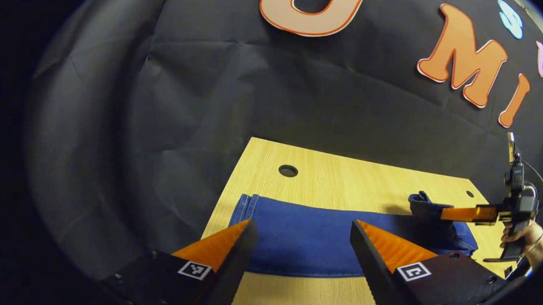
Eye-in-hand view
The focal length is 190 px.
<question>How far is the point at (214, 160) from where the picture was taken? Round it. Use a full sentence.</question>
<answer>The point at (214, 160) has a depth from the camera of 25 in.</answer>
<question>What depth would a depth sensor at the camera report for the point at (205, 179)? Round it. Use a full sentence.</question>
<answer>From where the picture was taken, the point at (205, 179) is about 26 in away.</answer>
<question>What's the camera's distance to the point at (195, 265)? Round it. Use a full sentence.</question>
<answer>From the viewpoint of this photo, the point at (195, 265) is 3 in away.</answer>
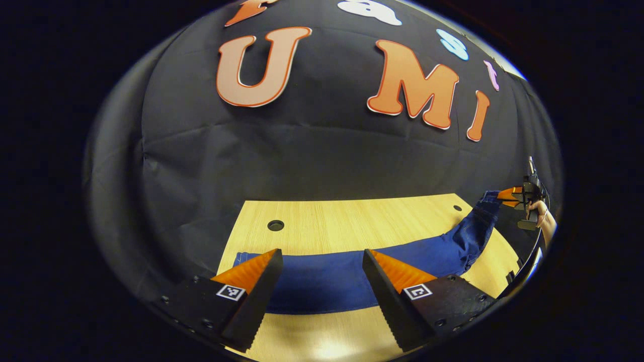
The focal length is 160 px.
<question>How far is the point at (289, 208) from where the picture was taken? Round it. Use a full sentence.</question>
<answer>The point at (289, 208) has a depth from the camera of 22 in.</answer>
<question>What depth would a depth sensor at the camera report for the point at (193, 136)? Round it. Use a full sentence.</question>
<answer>From where the picture was taken, the point at (193, 136) is about 15 in away.</answer>
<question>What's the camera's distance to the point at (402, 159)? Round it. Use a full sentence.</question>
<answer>From the viewpoint of this photo, the point at (402, 159) is 22 in away.</answer>
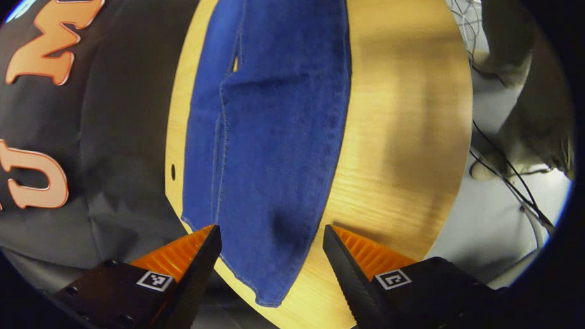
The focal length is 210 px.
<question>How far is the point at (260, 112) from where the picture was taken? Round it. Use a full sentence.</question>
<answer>The point at (260, 112) has a depth from the camera of 9 in.</answer>
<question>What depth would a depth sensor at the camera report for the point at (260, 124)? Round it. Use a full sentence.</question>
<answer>From where the picture was taken, the point at (260, 124) is about 9 in away.</answer>
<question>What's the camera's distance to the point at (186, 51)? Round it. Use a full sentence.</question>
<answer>From the viewpoint of this photo, the point at (186, 51) is 22 in away.</answer>
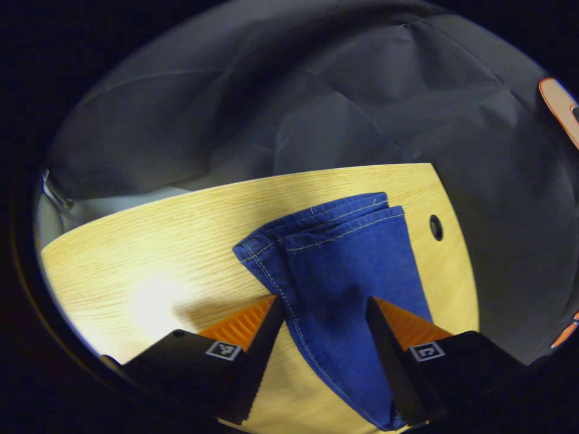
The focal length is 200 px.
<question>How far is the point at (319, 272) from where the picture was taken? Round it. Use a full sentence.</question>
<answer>The point at (319, 272) has a depth from the camera of 6 in.</answer>
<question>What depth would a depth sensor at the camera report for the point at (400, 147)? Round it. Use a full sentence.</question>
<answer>From where the picture was taken, the point at (400, 147) is about 15 in away.</answer>
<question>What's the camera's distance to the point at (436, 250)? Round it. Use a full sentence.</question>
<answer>From the viewpoint of this photo, the point at (436, 250) is 10 in away.</answer>
